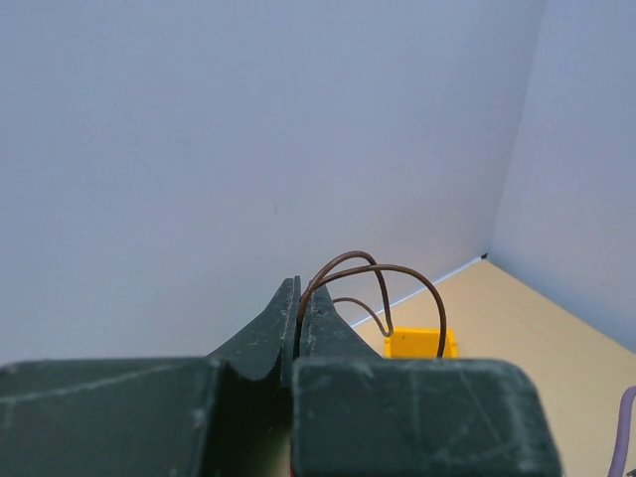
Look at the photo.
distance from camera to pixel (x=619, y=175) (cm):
65
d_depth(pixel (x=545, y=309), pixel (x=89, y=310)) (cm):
30
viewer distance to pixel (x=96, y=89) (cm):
39
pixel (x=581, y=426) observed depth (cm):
60
